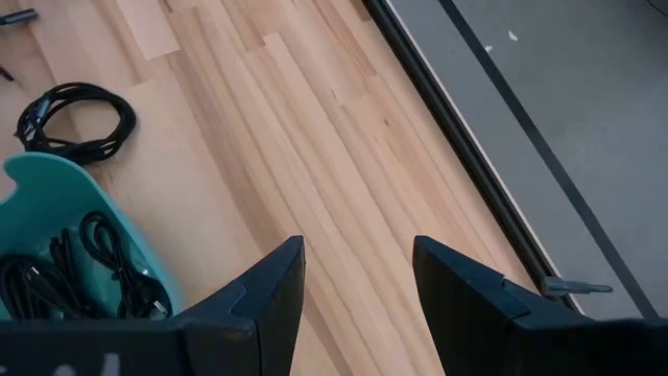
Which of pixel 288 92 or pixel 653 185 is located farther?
pixel 653 185

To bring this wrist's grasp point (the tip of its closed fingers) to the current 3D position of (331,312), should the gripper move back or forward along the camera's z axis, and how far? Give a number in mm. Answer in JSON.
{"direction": "forward", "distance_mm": 252}

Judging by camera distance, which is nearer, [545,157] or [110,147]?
[110,147]

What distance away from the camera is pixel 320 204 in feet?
1.275

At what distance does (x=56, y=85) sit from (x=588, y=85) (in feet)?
7.037

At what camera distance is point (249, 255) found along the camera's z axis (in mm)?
359

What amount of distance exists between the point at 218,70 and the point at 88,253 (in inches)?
9.54

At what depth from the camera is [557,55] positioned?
1712 mm

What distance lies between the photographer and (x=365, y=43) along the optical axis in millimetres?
457

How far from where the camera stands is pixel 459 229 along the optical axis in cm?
41.6

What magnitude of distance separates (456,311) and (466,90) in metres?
1.648

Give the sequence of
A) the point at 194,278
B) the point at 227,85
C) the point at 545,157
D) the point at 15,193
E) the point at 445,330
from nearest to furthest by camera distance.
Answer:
the point at 445,330 < the point at 15,193 < the point at 194,278 < the point at 227,85 < the point at 545,157

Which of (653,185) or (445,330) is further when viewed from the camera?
(653,185)

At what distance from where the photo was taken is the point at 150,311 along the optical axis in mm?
321

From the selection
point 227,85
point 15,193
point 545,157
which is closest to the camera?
point 15,193

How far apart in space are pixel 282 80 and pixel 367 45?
0.132 m

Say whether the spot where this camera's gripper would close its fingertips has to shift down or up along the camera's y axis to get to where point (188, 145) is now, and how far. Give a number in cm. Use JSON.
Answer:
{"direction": "up", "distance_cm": 6.8}

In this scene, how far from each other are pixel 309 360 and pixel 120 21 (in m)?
0.442

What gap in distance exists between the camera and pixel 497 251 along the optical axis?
420 mm

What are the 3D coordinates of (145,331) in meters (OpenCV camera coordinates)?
(-0.019, 0.015, 0.034)

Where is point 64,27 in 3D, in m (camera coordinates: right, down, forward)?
(-0.304, -0.184, 0.379)

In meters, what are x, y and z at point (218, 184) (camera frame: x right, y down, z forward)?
(-0.124, -0.006, 0.371)

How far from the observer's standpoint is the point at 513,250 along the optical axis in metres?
0.424

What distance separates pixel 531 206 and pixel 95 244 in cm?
158.8

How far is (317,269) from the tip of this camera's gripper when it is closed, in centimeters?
27.1

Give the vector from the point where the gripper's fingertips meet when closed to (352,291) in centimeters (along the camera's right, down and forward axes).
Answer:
(1.3, 9.4, 26.2)

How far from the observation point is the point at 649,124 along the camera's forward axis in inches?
68.00
